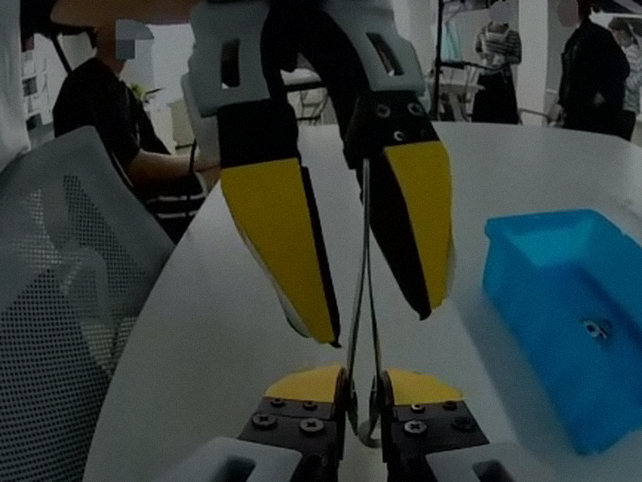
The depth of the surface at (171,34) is 3.390m.
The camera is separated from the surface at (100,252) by 0.234m.
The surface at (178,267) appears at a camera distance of 0.269m.
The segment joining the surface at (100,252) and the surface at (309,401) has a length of 0.251m.
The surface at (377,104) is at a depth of 0.089m.
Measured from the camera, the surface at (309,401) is 0.083m away.
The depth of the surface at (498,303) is 0.185m.
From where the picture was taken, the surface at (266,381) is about 0.167m away.
